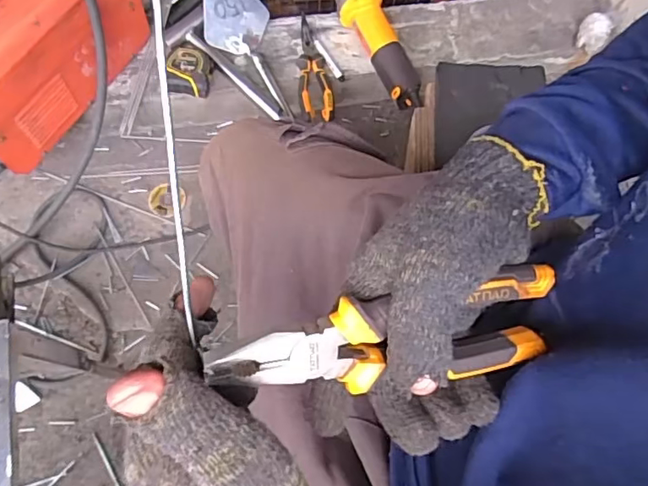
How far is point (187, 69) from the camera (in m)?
0.863
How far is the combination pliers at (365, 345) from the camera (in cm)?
28.6
